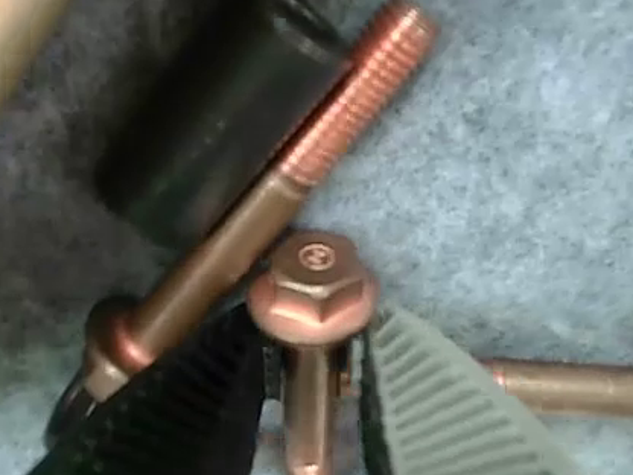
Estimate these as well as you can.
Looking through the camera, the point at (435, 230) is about 11.2 centimeters away.
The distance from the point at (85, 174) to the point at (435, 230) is 5.5 centimeters.
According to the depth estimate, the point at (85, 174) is 10.3 centimeters from the camera.
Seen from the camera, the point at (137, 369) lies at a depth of 10.8 centimeters.
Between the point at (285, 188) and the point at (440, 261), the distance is 3.4 centimeters.
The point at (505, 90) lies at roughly 9.8 centimeters from the camera.
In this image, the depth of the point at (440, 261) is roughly 11.6 centimeters.
